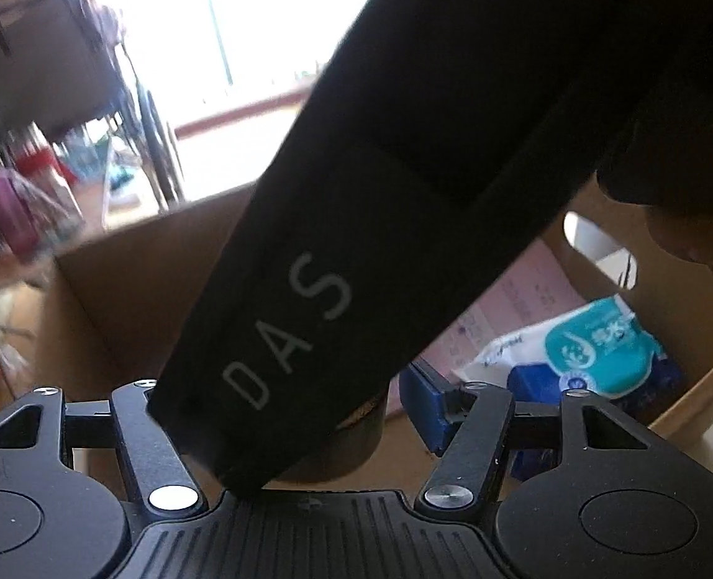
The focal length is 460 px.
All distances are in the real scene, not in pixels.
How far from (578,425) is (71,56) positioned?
4.507 ft

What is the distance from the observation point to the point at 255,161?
179.8 centimetres

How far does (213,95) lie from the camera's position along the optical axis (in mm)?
2156

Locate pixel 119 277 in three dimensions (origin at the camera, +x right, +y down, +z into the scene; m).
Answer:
(-0.188, -0.007, 0.340)

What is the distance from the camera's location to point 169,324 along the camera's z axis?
1.206 ft

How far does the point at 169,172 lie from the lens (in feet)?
4.013

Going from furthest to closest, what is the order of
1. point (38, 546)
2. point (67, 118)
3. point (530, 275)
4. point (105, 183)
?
point (67, 118)
point (105, 183)
point (530, 275)
point (38, 546)

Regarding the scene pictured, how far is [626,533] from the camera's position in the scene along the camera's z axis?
5.2 centimetres

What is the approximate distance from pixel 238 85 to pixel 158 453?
7.993ft

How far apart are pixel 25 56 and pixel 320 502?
53.08 inches

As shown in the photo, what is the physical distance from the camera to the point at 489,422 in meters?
0.089

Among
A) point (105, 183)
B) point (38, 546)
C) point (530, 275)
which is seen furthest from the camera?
point (105, 183)

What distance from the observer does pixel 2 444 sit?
0.068 m

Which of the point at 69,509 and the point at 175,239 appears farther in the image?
the point at 175,239

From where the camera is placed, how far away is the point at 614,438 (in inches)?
3.21

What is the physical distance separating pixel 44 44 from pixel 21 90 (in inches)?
6.63

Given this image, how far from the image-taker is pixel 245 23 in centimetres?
197.8

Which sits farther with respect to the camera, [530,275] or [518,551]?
[530,275]

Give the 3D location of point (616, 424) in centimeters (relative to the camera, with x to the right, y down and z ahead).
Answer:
(5.4, 2.8, 8.2)

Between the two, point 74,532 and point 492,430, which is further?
point 492,430

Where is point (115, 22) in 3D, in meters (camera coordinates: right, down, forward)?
(-0.648, -0.732, 1.004)

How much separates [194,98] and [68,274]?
7.012 feet
